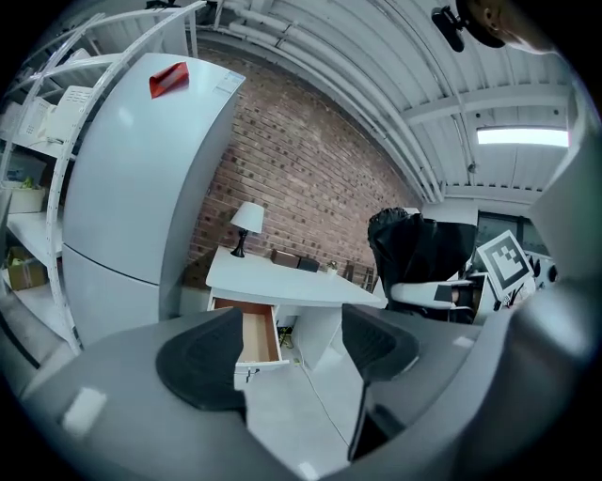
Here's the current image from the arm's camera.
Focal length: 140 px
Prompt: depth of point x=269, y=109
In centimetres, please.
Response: Close to 93.4cm.

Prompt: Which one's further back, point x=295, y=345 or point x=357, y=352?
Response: That's point x=295, y=345.

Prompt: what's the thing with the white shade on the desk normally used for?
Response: lighting up a room

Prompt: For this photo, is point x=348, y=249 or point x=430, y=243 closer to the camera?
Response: point x=430, y=243

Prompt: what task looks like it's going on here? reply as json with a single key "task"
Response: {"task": "opening or closing a desk drawer"}

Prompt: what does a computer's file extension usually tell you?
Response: the type of file

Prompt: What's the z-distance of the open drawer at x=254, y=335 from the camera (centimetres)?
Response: Around 59.1cm.

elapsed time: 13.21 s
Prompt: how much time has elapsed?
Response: 13.21 seconds have elapsed.

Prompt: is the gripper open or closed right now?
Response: it's open

